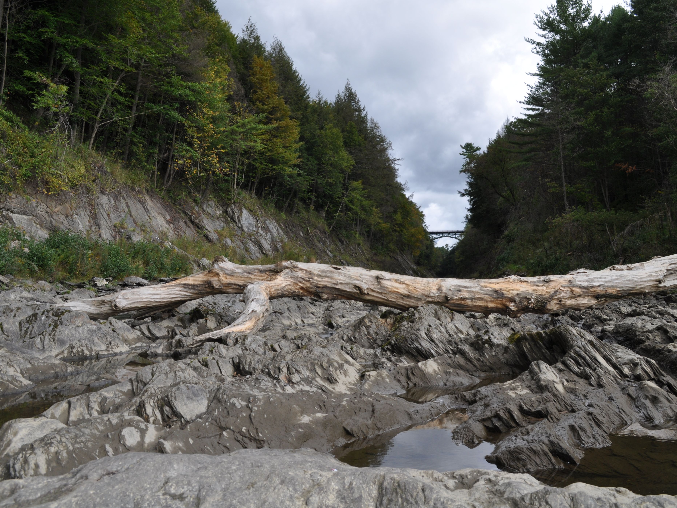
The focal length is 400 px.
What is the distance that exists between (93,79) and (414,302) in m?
16.3

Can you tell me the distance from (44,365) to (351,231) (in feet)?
117

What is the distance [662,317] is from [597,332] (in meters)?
1.51

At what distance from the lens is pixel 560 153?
24216 mm

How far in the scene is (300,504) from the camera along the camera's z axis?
6.41 feet

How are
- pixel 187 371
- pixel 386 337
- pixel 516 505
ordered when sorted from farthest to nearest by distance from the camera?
1. pixel 386 337
2. pixel 187 371
3. pixel 516 505

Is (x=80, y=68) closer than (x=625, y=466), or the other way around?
(x=625, y=466)

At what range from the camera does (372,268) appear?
126 feet

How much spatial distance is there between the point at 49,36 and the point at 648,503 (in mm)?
19498

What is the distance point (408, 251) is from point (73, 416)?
167ft

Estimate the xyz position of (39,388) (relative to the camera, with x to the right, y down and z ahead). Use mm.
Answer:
(-3411, 1537, 4772)

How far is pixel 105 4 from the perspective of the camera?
15.9 metres

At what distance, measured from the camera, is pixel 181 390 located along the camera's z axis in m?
3.53

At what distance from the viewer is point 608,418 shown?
11.4 feet

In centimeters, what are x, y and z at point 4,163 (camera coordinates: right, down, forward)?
(-863, -235, 1082)

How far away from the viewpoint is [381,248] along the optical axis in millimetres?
46078

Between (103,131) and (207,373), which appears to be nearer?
(207,373)

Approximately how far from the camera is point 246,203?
26.1 metres

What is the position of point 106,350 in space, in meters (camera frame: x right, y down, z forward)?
(-3.55, 1.47, 6.35)

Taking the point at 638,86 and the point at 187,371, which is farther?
the point at 638,86

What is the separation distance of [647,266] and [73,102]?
63.2 ft

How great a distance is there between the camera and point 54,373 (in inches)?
205

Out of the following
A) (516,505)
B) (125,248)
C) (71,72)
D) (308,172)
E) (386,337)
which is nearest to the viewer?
(516,505)
